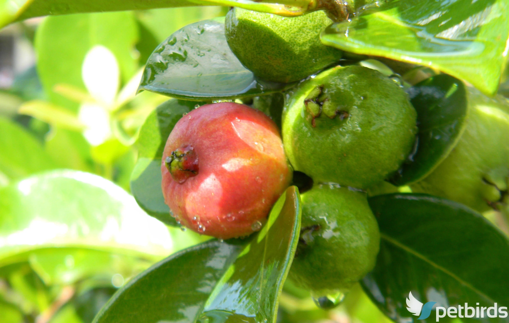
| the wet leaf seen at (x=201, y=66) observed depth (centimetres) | 16.3 |
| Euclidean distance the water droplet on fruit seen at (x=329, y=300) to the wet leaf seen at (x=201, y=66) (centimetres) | 6.4 |
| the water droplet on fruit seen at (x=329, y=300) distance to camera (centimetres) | 16.1 |
